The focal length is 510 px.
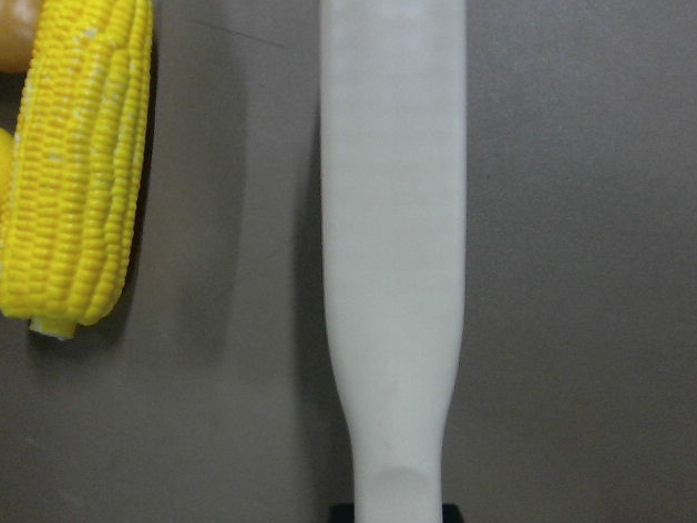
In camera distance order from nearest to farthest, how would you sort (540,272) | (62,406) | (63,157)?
(63,157), (540,272), (62,406)

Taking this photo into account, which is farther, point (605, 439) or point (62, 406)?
point (62, 406)

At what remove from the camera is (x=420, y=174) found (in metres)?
0.11

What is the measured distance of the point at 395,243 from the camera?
0.11 m

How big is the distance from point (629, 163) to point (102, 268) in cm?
22.2

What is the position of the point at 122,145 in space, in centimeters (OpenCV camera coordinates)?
(-9.3, -4.8, 21.1)

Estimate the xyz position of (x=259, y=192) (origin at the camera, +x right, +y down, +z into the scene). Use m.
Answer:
(-0.041, -0.032, 0.235)

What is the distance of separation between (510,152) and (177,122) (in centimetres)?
15.2

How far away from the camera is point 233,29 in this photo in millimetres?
238

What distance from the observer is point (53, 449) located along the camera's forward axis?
0.813 ft

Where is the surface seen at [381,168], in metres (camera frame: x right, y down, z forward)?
(0.007, -0.019, 0.107)

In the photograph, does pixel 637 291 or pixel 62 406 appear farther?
pixel 62 406

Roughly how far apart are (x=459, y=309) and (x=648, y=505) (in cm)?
16.4

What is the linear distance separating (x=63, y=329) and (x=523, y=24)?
23.5 cm

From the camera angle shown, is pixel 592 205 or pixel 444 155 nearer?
pixel 444 155

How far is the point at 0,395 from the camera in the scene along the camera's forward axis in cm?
25.2

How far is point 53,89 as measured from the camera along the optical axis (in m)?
0.20

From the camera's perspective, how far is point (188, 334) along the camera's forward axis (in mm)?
239

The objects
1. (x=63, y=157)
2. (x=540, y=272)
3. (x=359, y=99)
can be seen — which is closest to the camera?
(x=359, y=99)

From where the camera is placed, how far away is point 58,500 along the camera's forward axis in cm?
24.7

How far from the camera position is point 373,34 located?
10.6 centimetres

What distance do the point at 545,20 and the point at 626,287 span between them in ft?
0.39
